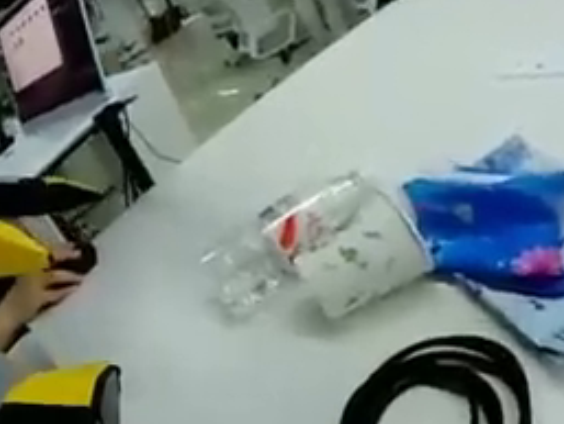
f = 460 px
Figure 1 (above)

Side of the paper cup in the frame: right.
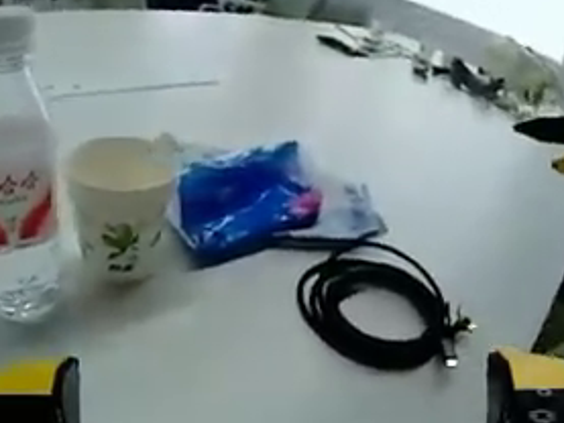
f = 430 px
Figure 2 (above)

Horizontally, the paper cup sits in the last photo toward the left.
